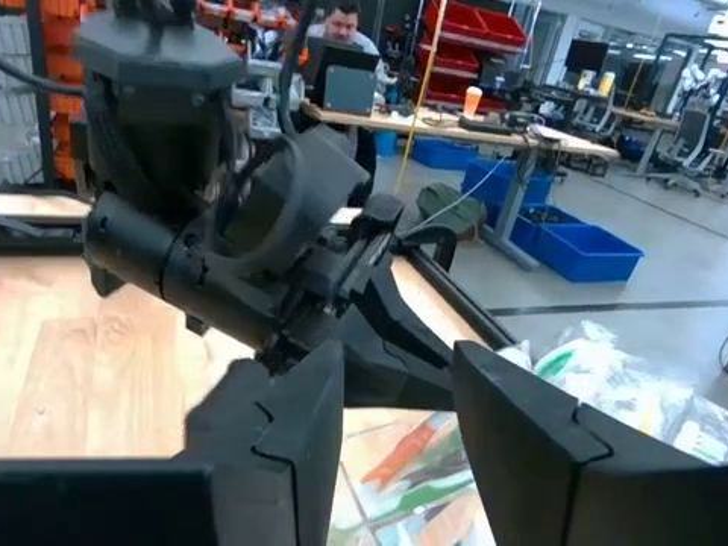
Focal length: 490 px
- pixel (364,352) vs pixel (687,370) closest: pixel (364,352)
- pixel (364,352) → pixel (461,116) length (meters): 2.65
- pixel (41,116) depth estimate (meters): 2.21
